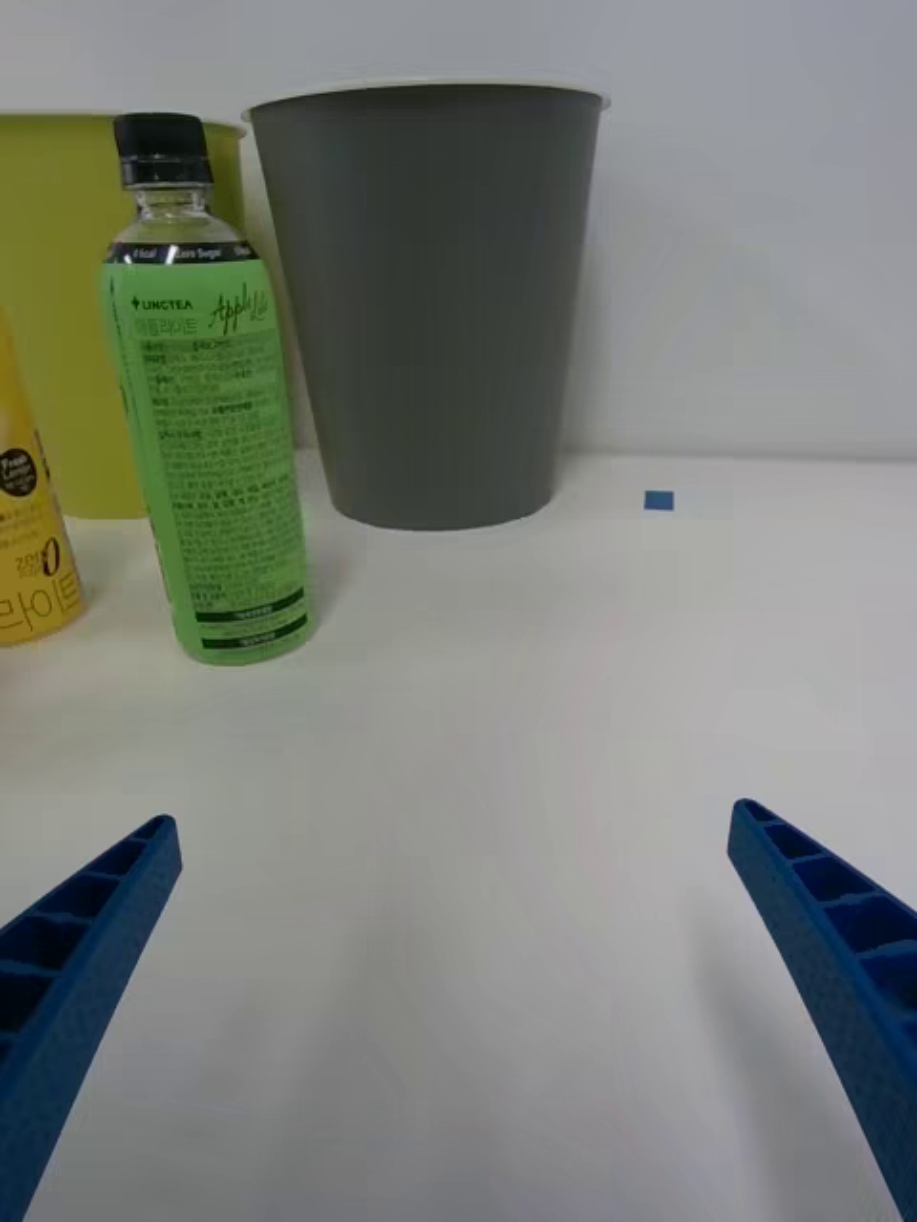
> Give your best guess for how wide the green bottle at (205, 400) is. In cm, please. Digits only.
6
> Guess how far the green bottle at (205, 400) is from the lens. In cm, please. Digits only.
27
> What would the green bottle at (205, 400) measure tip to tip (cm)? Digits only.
21
